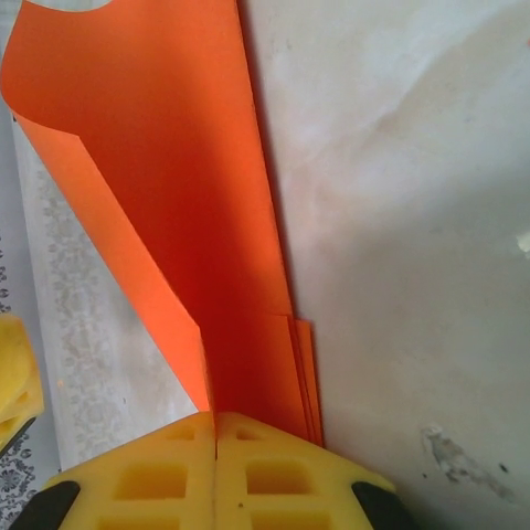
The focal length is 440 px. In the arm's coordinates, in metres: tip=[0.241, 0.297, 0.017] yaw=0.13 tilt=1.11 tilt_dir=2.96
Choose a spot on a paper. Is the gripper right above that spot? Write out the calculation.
Paper: at (183, 210)
Going straight down, the gripper lands at: (262, 421)
Offset right in the image ~ -0.013 m
Offset up in the image ~ 0.047 m
Image right, in the arm's axes = (cos(yaw), sin(yaw)) = (cos(0.13), sin(0.13)) = (0.992, 0.130)
Image up, in the arm's axes = (-sin(yaw), cos(yaw)) = (-0.130, 0.992)
Move = offset right * image right + offset up * image up = -0.013 * (0.992, 0.130) + 0.047 * (-0.130, 0.992) = (-0.019, 0.045) m
Goal = tip + move = (0.241, 0.297) + (-0.019, 0.045) = (0.222, 0.342) m
Distance to move = sqrt((-0.019)**2 + 0.045**2) = 0.049 m
Lined up (within 0.02 m)? 0.049 >= 0.02, so no
